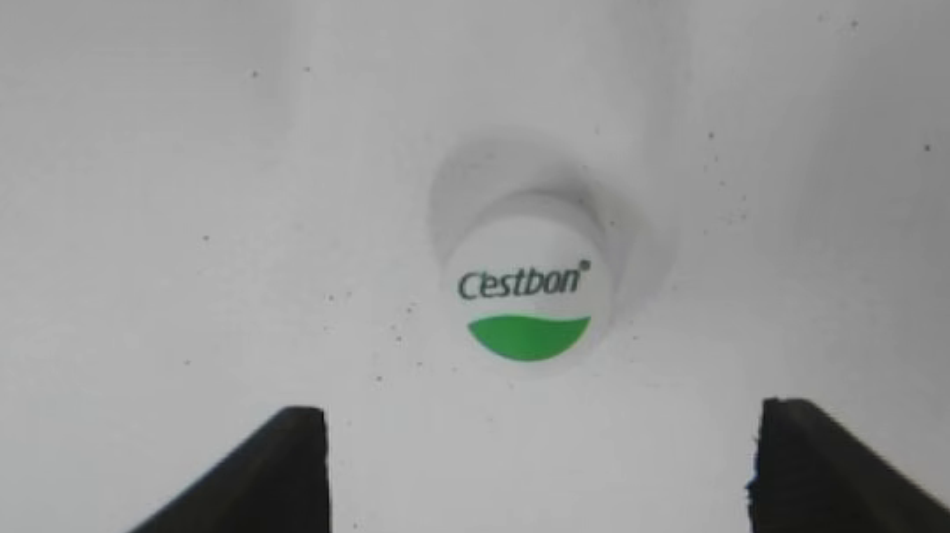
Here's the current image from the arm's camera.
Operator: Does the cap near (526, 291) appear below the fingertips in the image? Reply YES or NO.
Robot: NO.
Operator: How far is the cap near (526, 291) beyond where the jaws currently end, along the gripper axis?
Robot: About 0.020 m, forward only.
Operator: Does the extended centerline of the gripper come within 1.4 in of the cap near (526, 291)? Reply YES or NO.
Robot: YES
